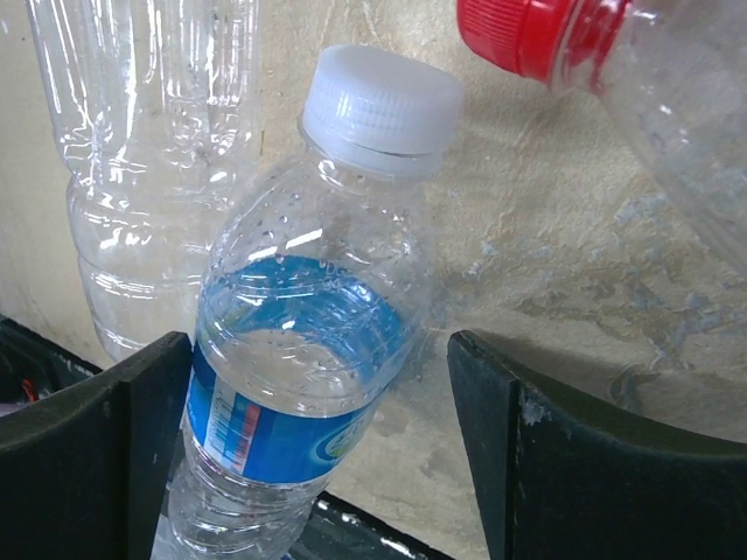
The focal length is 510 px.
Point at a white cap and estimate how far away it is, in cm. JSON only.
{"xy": [385, 102], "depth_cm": 9.6}
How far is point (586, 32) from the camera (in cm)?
6.9
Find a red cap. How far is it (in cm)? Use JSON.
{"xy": [512, 29], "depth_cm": 7.3}
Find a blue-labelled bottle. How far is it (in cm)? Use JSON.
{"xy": [320, 277], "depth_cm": 11.8}
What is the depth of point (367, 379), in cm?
12.9
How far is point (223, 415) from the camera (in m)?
0.135
